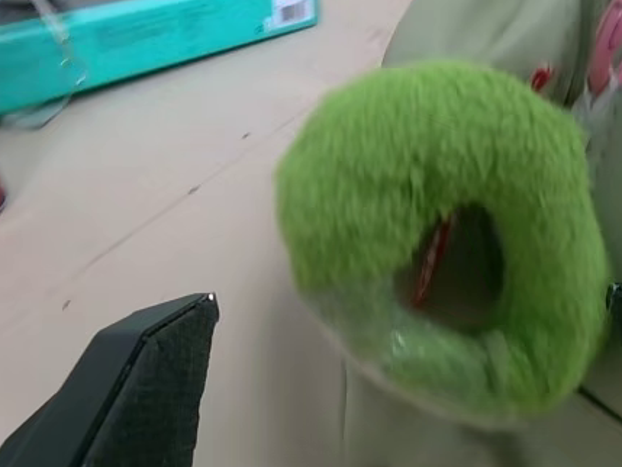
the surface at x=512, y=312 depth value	3.8 in
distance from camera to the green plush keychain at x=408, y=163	3.5 in
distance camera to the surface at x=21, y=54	15.4 in
